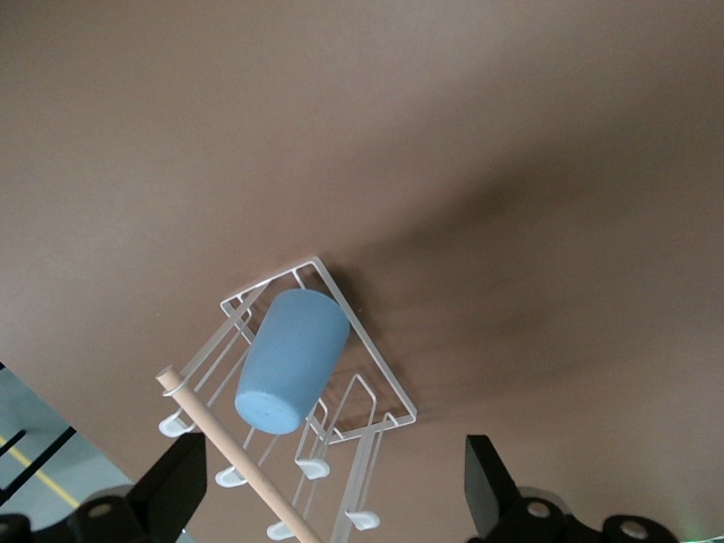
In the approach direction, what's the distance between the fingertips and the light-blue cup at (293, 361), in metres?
0.177m

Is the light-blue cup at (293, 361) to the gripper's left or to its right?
Left

